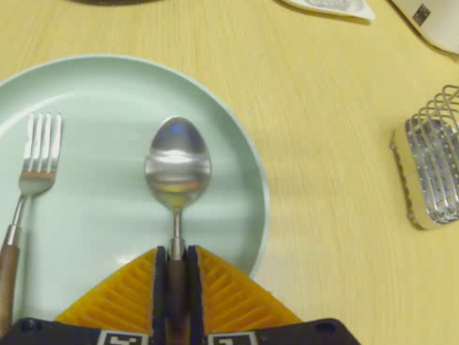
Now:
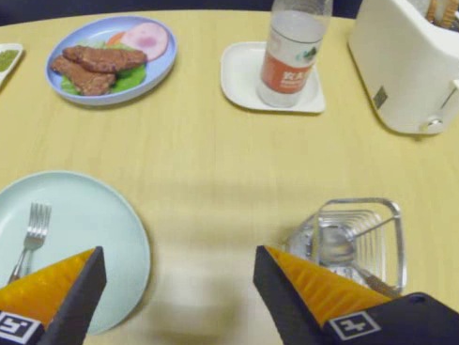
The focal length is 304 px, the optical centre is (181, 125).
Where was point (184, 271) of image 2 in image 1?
[293, 189]
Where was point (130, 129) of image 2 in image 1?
[167, 21]
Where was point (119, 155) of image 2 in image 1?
[159, 47]
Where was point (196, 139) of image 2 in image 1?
[254, 33]
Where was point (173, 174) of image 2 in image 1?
[238, 66]
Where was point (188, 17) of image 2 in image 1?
out of view
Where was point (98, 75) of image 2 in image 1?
out of view
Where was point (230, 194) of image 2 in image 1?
[314, 89]
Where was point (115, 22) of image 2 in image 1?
out of view
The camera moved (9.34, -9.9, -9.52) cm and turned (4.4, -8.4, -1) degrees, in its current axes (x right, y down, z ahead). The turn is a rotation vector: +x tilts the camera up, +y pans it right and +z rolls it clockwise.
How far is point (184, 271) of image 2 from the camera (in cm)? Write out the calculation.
Match in image 1: (293, 189)
Lens distortion: too large to triangulate
Estimated depth ≈ 26.0 cm
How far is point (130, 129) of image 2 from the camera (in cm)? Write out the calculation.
Match in image 1: (167, 21)
Lens distortion: too large to triangulate
Estimated depth ≈ 38.1 cm
